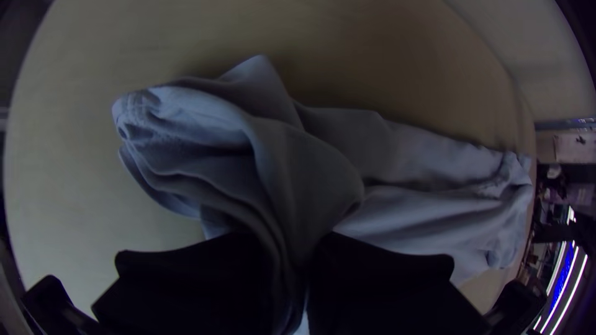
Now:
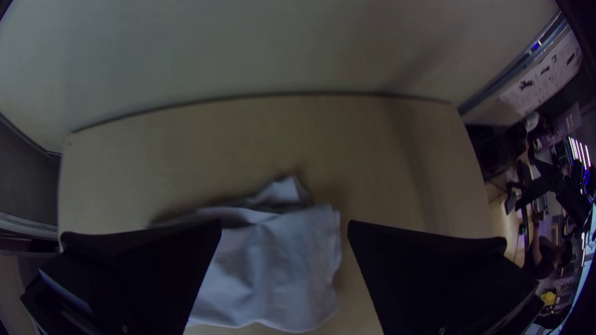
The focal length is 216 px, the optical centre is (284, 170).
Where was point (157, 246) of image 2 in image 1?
on the gripper
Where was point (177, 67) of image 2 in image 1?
out of view
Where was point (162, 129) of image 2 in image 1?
out of view
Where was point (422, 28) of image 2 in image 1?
out of view
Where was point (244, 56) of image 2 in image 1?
out of view
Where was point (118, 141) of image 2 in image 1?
out of view
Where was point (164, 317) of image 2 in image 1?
on the gripper
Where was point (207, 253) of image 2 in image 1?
on the gripper
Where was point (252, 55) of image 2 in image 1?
out of view
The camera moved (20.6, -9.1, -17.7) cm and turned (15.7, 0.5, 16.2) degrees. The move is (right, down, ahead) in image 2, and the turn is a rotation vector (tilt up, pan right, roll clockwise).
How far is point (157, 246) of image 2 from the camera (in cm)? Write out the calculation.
In image 1: it moves with the camera, so can't triangulate
Depth by eye ≈ 5.3 cm
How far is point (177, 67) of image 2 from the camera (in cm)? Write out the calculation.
In image 1: out of view, so can't triangulate
Depth by eye ≈ 31.4 cm
